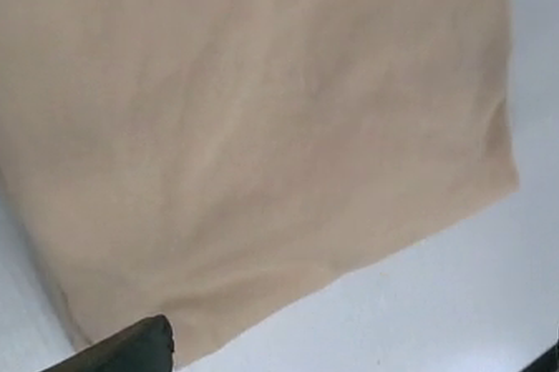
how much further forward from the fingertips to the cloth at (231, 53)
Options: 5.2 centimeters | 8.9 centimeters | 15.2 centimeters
15.2 centimeters

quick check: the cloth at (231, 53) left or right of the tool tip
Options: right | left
left

